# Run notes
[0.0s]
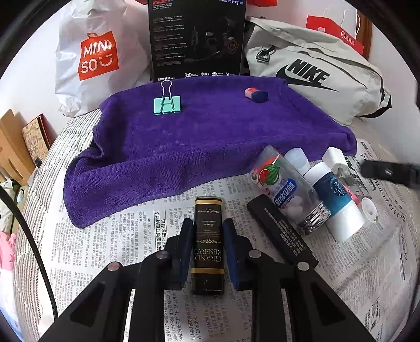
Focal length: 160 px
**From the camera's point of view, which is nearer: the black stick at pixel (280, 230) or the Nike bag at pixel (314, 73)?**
The black stick

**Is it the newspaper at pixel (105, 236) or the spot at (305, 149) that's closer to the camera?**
The newspaper at pixel (105, 236)

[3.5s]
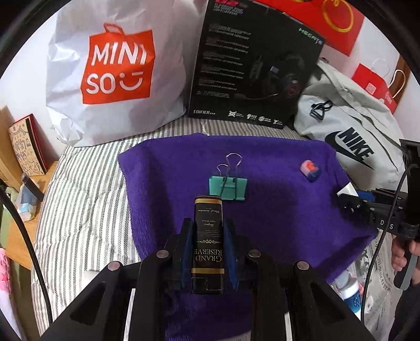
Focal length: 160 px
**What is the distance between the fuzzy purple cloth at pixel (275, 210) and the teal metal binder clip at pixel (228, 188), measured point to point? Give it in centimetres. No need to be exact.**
7 cm

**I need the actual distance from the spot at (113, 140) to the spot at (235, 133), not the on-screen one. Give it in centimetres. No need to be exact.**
21 cm

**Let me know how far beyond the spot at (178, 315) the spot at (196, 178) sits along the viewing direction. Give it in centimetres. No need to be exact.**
10 cm

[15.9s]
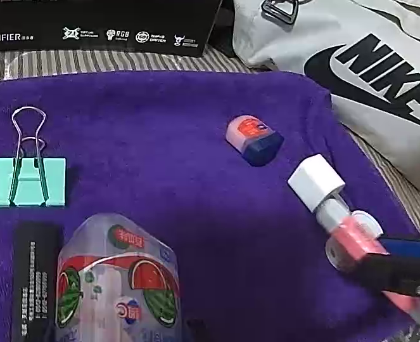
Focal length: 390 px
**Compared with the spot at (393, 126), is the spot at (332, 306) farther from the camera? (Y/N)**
N

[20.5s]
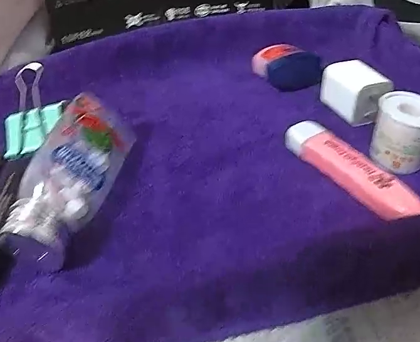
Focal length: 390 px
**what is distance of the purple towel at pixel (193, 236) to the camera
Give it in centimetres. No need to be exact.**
16 cm

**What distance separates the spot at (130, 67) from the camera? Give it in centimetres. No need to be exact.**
26 cm

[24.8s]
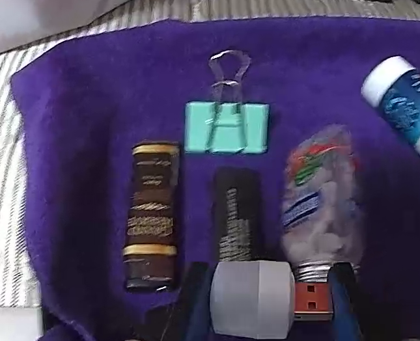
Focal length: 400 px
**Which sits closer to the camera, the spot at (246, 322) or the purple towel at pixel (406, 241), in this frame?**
The spot at (246, 322)

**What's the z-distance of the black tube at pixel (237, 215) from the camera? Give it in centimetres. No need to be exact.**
19 cm

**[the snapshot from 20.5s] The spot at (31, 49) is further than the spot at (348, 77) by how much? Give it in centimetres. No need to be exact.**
14 cm

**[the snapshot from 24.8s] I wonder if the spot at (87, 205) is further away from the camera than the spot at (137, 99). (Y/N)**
N

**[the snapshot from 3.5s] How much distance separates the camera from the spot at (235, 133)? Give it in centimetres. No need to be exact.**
28 cm

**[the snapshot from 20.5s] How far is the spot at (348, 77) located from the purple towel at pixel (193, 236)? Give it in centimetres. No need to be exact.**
12 cm

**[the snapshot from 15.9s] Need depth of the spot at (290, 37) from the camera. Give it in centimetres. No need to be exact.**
34 cm

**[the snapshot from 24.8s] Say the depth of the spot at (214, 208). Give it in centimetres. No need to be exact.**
19 cm

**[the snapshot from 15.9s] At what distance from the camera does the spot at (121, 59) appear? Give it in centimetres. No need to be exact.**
33 cm

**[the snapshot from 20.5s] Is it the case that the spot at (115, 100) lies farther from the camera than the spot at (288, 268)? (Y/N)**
Y

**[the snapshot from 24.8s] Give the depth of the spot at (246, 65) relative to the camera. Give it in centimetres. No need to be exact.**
24 cm

